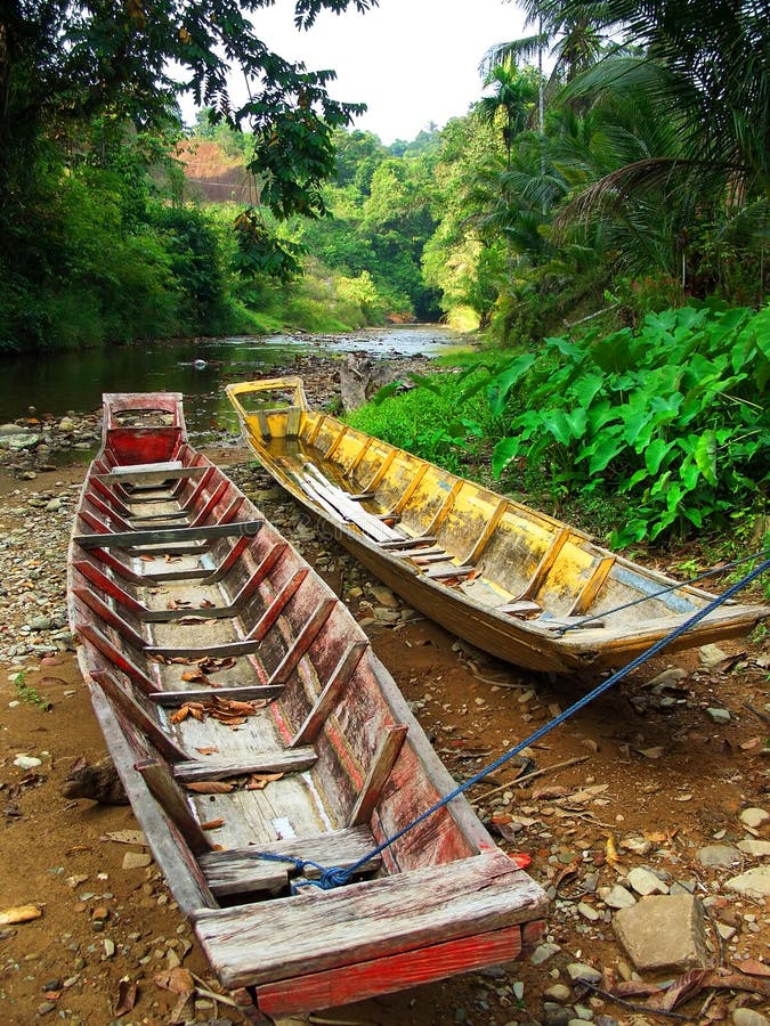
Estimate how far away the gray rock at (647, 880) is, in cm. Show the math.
Opposite edges: (637, 867), (664, 894)
Real size ≈ 15.6 cm
Size in the image = sqrt((664 - 637)^2 + (894 - 867)^2) = 38 px
Focal length ≈ 770 px
Distance = focal length * real size / size in the image = 770 * 15.6 / 38 = 316.1 cm
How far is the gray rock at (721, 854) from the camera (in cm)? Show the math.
Opposite edges: (696, 855), (740, 856)
Real size ≈ 18.7 cm
Size in the image = sqrt((740 - 696)^2 + (856 - 855)^2) = 44 px
Distance = focal length * real size / size in the image = 770 * 18.7 / 44 = 327.2 cm
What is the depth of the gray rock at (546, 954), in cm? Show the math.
Opposite edges: (532, 964), (556, 944)
Real size ≈ 11.7 cm
Size in the image = sqrt((556 - 532)^2 + (964 - 944)^2) = 31 px
Distance = focal length * real size / size in the image = 770 * 11.7 / 31 = 290.6 cm
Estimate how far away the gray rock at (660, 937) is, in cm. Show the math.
Opposite edges: (613, 929), (704, 929)
Real size ≈ 32.9 cm
Size in the image = 704 - 613 = 91 px
Distance = focal length * real size / size in the image = 770 * 32.9 / 91 = 278.4 cm
